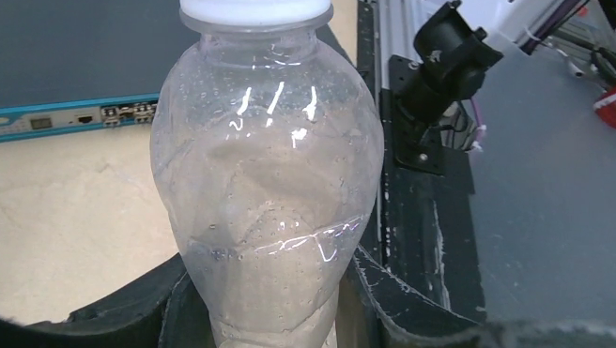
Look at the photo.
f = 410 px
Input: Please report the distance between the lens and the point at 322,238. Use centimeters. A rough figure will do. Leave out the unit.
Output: 9
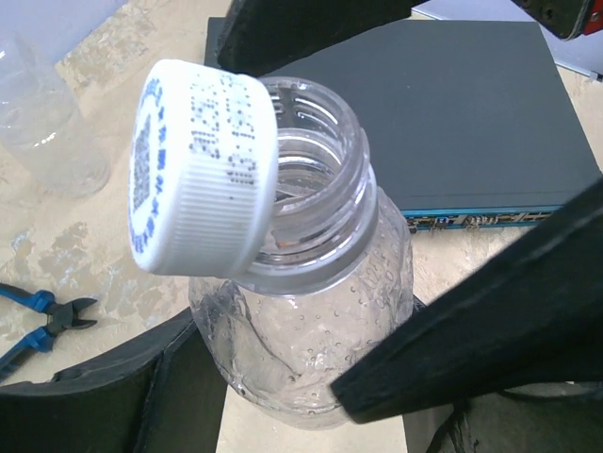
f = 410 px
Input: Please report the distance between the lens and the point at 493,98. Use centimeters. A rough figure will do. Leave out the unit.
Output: 47
